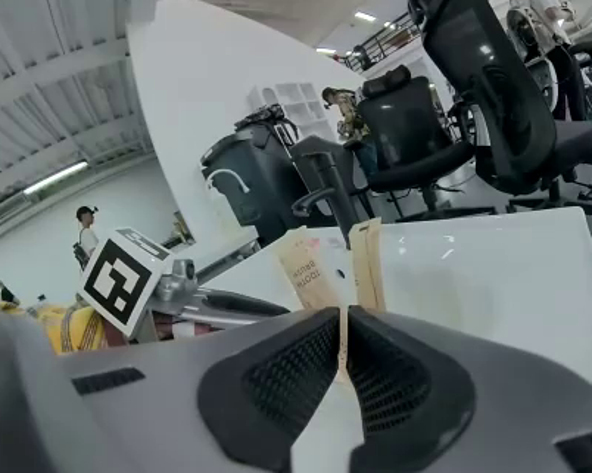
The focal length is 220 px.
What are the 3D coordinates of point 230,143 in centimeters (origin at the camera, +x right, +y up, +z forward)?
(-42.2, 55.6, 130.7)

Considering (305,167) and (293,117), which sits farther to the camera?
(293,117)

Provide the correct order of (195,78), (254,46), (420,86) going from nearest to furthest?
(420,86), (195,78), (254,46)

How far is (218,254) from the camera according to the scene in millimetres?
972

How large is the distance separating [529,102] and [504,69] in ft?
0.392

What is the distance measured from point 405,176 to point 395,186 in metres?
0.067

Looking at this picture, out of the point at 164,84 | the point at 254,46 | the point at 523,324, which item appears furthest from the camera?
the point at 254,46

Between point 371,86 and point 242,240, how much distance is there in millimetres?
1282

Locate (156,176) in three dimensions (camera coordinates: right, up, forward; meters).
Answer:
(-2.544, 0.988, 3.750)

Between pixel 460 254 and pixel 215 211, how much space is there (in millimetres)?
1029

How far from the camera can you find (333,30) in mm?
4512

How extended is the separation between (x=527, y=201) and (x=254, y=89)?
2.853 metres

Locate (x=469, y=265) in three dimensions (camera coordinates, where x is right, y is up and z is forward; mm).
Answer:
(190, -41, 204)

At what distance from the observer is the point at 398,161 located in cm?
121.6

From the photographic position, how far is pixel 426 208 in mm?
1293

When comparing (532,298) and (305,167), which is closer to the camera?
(532,298)

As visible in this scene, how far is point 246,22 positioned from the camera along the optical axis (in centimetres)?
233.4

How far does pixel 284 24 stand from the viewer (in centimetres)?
460.8

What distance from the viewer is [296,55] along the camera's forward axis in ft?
9.032

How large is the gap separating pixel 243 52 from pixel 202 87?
95.8cm

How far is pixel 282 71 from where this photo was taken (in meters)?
2.613

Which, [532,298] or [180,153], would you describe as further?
[180,153]

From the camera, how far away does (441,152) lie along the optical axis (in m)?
0.798
